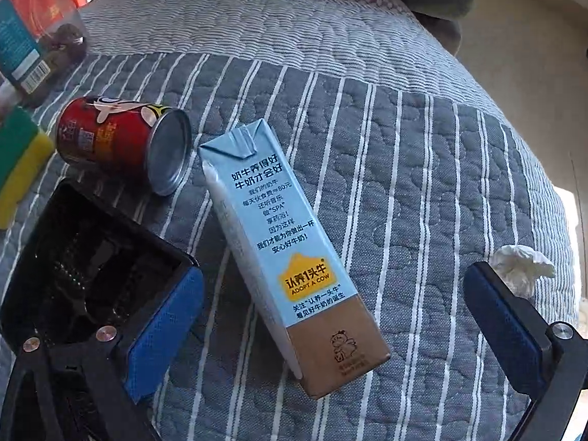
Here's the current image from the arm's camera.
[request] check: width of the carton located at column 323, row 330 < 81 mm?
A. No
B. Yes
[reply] B
